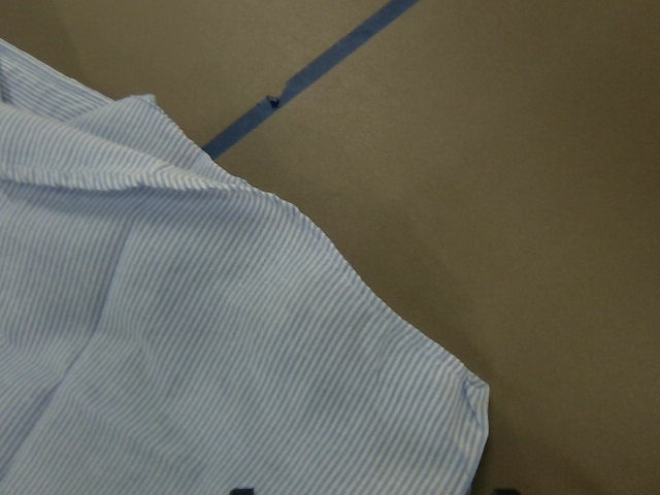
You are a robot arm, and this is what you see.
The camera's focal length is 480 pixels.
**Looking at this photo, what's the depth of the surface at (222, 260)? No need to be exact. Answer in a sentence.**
I'd estimate 20 centimeters.

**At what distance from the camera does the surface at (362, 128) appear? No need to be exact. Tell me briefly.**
22 centimeters or so.

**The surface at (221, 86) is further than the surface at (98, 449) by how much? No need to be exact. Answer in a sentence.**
The gap is 5 centimeters.

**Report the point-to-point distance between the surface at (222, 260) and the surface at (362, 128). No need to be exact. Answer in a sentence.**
They're about 9 centimeters apart.

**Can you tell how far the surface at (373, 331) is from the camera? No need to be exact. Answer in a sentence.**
I'd estimate 19 centimeters.

